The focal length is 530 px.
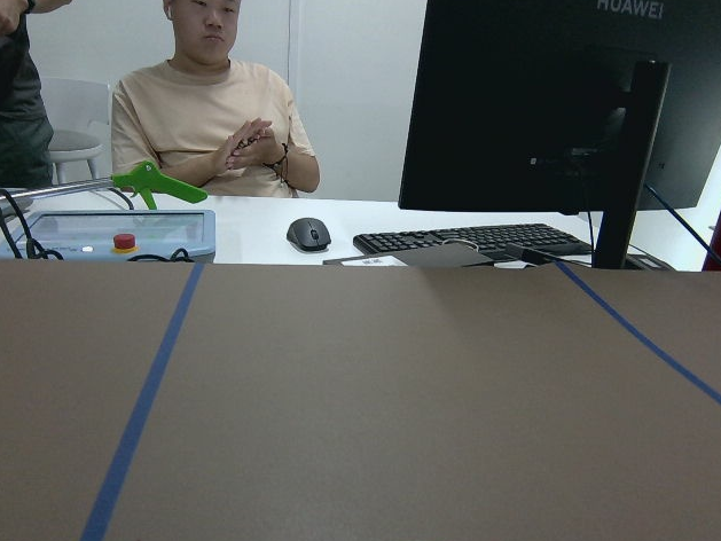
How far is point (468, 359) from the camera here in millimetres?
419

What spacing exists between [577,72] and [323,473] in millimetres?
600

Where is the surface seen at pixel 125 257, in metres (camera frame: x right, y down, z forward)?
(-0.328, -0.018, 0.739)

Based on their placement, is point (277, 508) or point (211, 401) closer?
point (277, 508)

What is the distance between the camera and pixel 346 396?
0.36 metres

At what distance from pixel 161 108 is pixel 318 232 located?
658 mm

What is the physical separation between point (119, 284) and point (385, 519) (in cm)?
35.1

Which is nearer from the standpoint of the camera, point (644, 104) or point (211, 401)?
point (211, 401)

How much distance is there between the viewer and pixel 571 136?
704 mm

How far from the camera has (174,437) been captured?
1.017ft

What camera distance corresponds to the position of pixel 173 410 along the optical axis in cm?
33.2

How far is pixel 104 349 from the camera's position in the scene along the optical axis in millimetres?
392

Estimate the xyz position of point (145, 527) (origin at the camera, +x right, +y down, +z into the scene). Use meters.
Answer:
(-0.102, 0.122, 0.250)

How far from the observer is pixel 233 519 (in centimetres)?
25.9

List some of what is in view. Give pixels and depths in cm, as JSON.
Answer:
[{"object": "seated operator", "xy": [212, 123], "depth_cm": 132.9}, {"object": "monitor", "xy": [556, 100], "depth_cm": 67.5}]

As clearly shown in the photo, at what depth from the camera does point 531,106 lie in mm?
669

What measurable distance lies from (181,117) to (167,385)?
1.10 metres

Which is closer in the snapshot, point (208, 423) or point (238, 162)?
point (208, 423)
